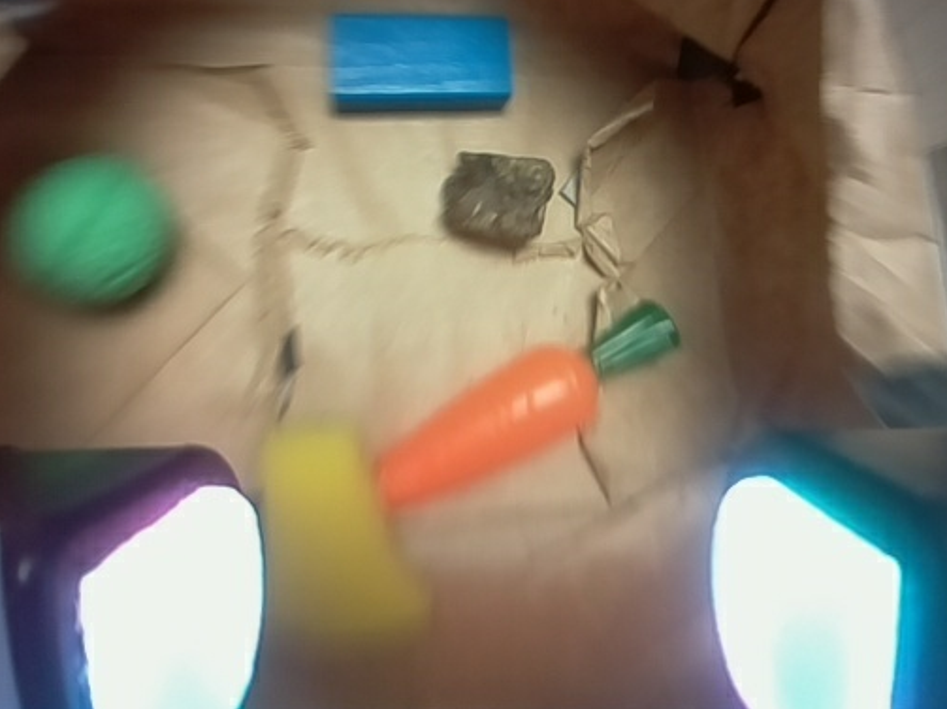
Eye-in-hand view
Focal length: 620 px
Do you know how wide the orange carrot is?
1.1 inches, roughly.
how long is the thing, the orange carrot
3.1 inches, roughly.
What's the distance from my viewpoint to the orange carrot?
About 7.6 inches.
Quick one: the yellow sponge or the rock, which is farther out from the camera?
That would be the rock.
